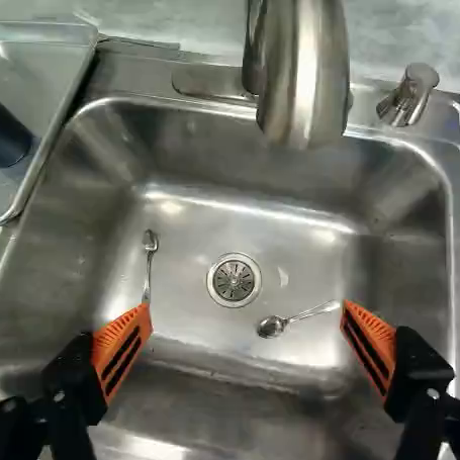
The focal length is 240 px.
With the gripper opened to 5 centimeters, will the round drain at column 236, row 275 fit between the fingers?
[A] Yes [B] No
[B]
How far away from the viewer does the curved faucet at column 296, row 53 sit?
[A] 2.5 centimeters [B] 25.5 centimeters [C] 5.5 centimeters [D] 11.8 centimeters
[D]
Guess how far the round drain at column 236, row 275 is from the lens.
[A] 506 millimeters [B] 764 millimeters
[A]
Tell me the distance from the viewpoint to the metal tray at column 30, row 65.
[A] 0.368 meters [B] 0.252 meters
[A]
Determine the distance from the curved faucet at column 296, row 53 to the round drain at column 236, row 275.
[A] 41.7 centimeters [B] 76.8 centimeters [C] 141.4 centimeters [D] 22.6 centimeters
[A]
